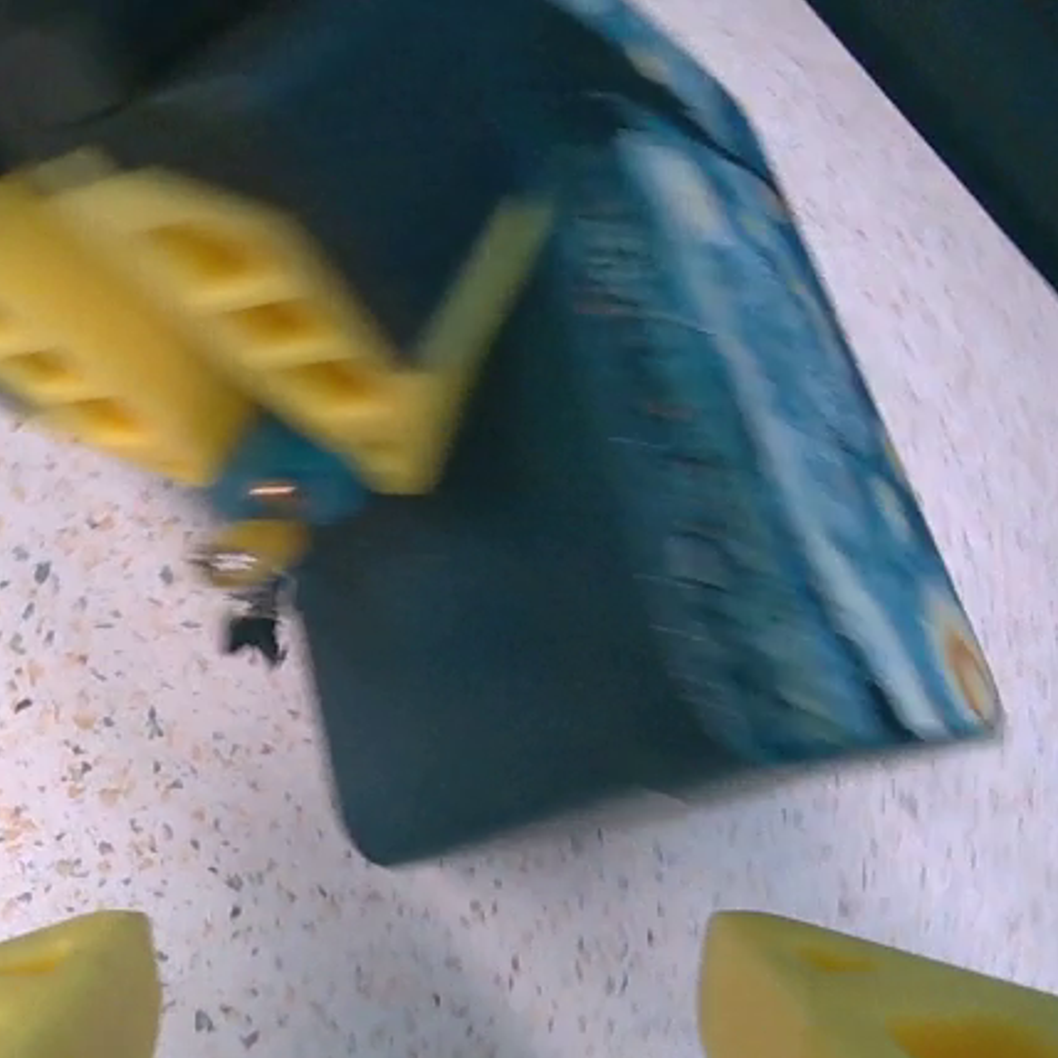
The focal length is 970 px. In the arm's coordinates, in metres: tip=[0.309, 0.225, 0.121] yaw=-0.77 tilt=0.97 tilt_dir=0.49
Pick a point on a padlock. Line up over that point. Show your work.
Padlock: pixel (300, 473)
Going straight down, the gripper lands at: (192, 1013)
Gap right in the image ≈ -0.011 m (measured in the arm's xy plane; from this camera angle, the point appears right of the landing spot)
Gap up in the image ≈ 0.062 m
Image right, in the arm's axes = (cos(yaw), sin(yaw)) = (cos(-0.77), sin(-0.77)) = (0.718, -0.696)
Image up, in the arm's axes = (-sin(yaw), cos(yaw)) = (0.696, 0.718)
Move = gap right * image right + gap up * image up = -0.011 * (0.718, -0.696) + 0.062 * (0.696, 0.718) = (0.035, 0.052) m
New position = tip + move = (0.309, 0.225) + (0.035, 0.052) = (0.344, 0.277) m
Distance to move = sqrt(0.035^2 + 0.052^2) = 0.063 m
Already lined up (within 0.02 m)? 0.063 >= 0.02, so no
